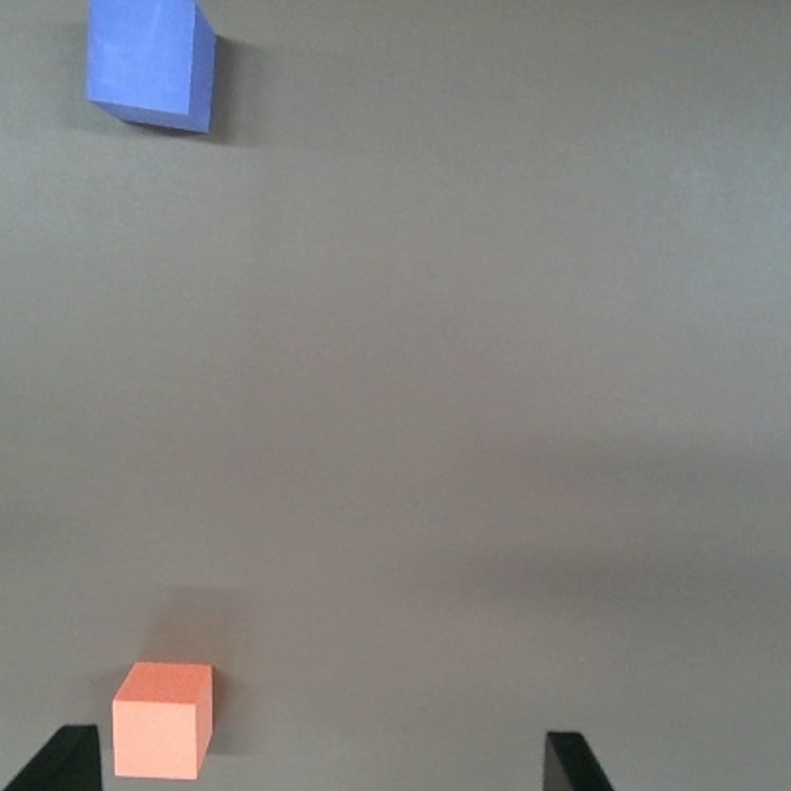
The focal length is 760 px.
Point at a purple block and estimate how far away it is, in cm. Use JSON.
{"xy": [150, 59], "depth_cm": 42.8}
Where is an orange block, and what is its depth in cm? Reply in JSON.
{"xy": [164, 721], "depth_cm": 54.2}
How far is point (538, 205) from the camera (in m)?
0.51
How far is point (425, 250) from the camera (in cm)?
51.7
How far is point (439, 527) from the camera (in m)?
0.57
